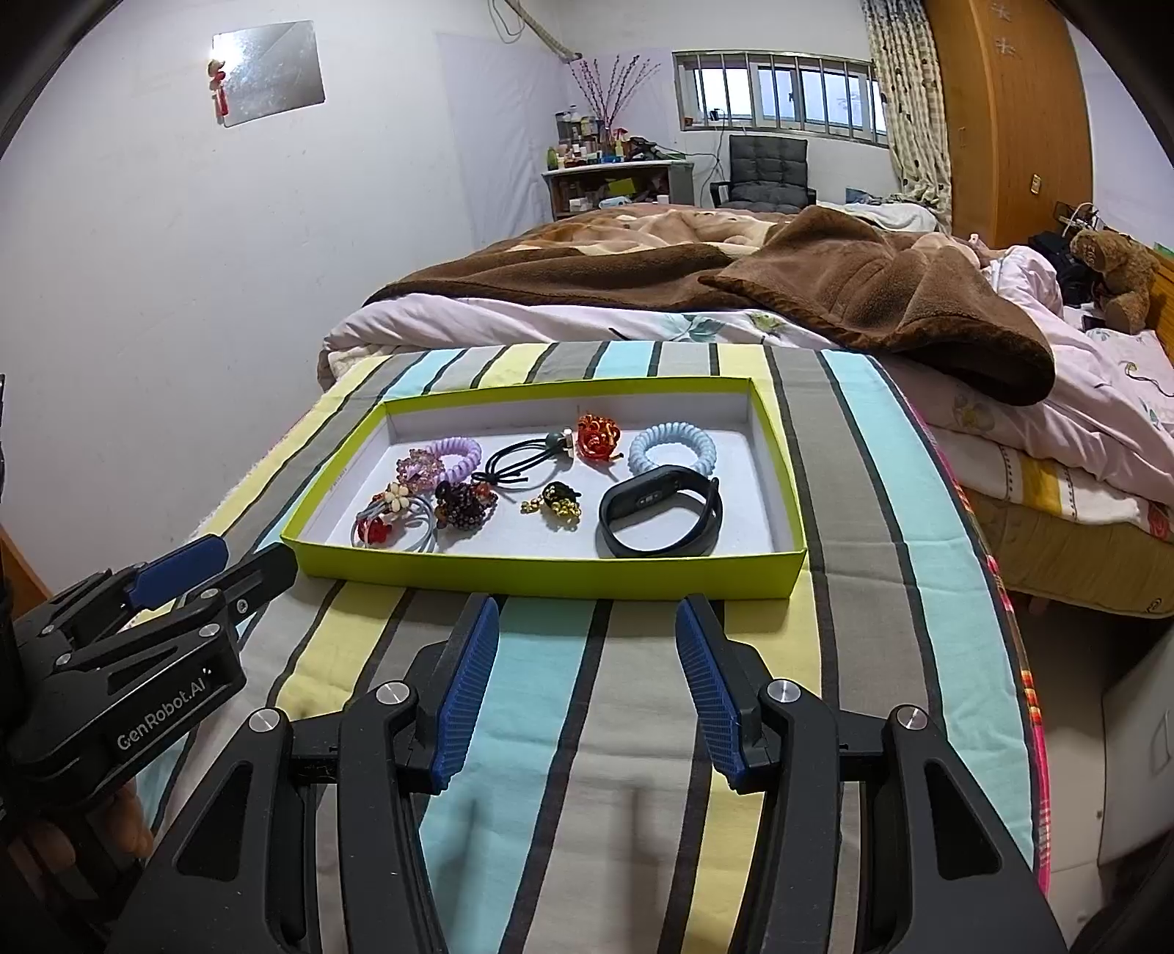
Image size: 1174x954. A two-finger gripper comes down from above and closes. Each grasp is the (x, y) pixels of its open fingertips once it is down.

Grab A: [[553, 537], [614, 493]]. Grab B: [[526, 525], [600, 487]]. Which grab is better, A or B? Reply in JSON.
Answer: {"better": "B", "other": "slips"}

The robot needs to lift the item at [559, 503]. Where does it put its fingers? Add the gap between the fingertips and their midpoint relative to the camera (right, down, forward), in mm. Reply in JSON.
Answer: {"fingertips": [[536, 523], [592, 491]], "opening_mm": 38, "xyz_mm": [-10, 8, 250]}

